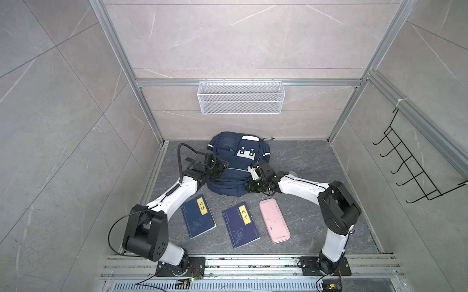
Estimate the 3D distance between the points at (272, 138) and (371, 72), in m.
0.636
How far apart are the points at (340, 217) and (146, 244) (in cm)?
50.9
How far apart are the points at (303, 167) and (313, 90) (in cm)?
44.8
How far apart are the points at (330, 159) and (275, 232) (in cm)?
62.0
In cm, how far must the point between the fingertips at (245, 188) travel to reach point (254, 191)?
10.6
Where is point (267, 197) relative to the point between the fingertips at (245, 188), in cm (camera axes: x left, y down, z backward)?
-11.6, 5.8, -2.9
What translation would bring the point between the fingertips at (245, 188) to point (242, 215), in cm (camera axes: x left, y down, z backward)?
1.7, 12.5, 5.1
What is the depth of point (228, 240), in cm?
82.2
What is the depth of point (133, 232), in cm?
44.3
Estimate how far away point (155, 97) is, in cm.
102.1
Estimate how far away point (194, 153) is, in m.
1.161
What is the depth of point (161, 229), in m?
0.432
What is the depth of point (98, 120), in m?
0.715
